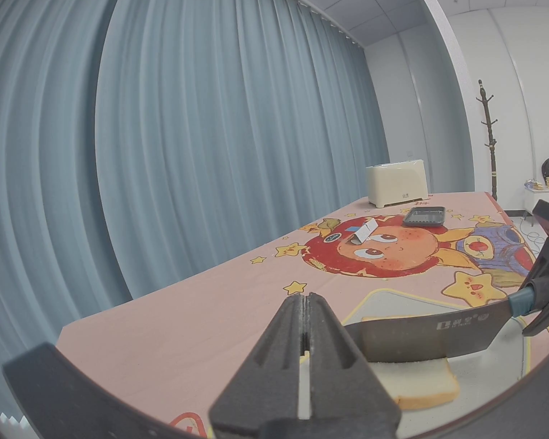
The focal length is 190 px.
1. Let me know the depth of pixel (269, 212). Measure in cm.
114.4 centimetres
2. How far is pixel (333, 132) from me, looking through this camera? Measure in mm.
1558 millimetres
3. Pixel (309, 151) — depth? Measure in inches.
53.8 inches
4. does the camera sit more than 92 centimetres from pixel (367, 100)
Yes
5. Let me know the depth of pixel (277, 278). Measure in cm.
34.1 centimetres
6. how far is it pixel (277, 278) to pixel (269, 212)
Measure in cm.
81.8 centimetres
